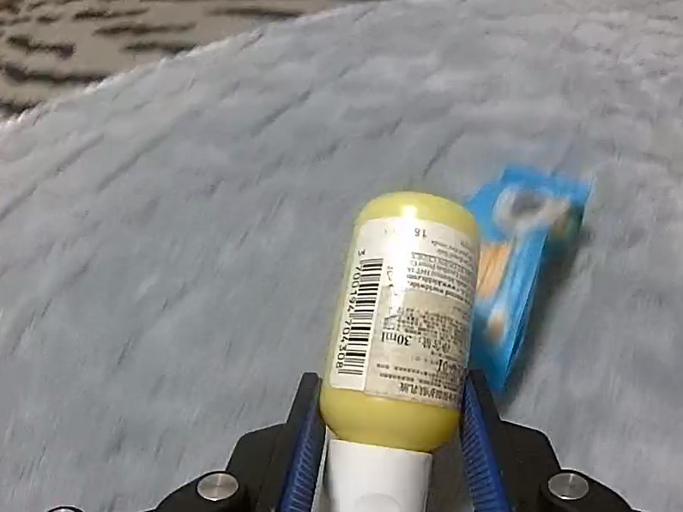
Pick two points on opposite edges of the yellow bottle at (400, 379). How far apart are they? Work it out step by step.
True size ≈ 2.7 cm
Edges: (327, 367), (460, 389)
Size in the image = √((460 − 327)² + (389 − 367)²) = 135 px
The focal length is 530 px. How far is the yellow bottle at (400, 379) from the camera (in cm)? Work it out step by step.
Distance from the camera = focal length × true size / size in the image = 530 × 2.7 / 135 = 10.6 cm
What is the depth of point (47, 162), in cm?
29.3
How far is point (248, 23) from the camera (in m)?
0.453
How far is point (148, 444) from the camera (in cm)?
15.9
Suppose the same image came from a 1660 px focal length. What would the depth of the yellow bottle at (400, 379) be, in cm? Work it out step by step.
Distance from the camera = focal length × true size / size in the image = 1660 × 2.7 / 135 = 33.2 cm
